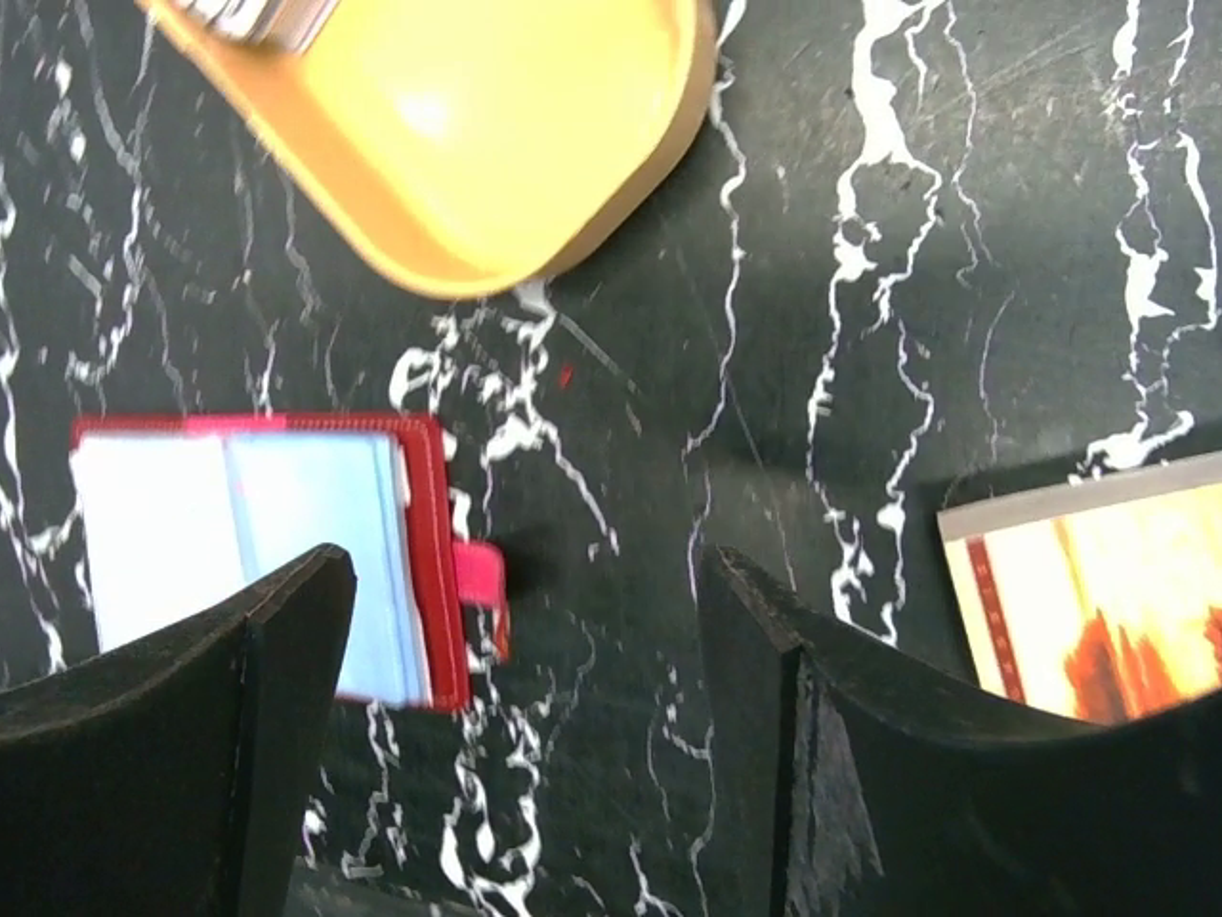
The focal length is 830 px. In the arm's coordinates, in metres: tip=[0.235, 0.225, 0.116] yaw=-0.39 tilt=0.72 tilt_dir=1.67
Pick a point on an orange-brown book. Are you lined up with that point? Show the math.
Orange-brown book: at (1159, 581)
Where the gripper would land if it went straight down: (665, 446)
Offset right in the image ≈ 0.121 m
Offset up in the image ≈ -0.017 m
Image right, in the arm's axes = (cos(yaw), sin(yaw)) = (cos(-0.39), sin(-0.39)) = (0.925, -0.380)
Image up, in the arm's axes = (-sin(yaw), cos(yaw)) = (0.380, 0.925)
Move = offset right × image right + offset up × image up = 0.121 × (0.925, -0.380) + (-0.017) × (0.380, 0.925) = (0.105, -0.062) m
Goal = tip + move = (0.235, 0.225) + (0.105, -0.062) = (0.340, 0.163) m
Distance to move = √(0.105² + (-0.062)²) = 0.122 m
Lined up (within 0.02 m)? 0.122 ≥ 0.02, so no
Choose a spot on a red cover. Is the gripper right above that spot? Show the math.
Red cover: at (411, 428)
Where the gripper would land if it went straight down: (665, 446)
Offset right in the image ≈ -0.082 m
Offset up in the image ≈ 0.001 m
Image right, in the arm's axes = (cos(yaw), sin(yaw)) = (cos(-0.39), sin(-0.39)) = (0.925, -0.380)
Image up, in the arm's axes = (-sin(yaw), cos(yaw)) = (0.380, 0.925)
Move = offset right × image right + offset up × image up = -0.082 × (0.925, -0.380) + 0.001 × (0.380, 0.925) = (-0.075, 0.032) m
Goal = tip + move = (0.235, 0.225) + (-0.075, 0.032) = (0.160, 0.257) m
Distance to move = √((-0.075)² + 0.032²) = 0.082 m
Lined up (within 0.02 m)? 0.082 ≥ 0.02, so no
